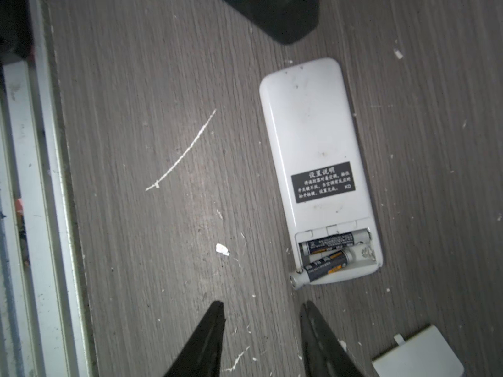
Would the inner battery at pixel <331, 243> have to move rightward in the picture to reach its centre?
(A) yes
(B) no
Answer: (B)
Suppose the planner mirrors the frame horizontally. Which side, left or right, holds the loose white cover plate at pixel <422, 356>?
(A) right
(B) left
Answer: (B)
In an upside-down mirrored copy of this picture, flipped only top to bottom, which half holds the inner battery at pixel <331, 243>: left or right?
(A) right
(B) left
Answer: (A)
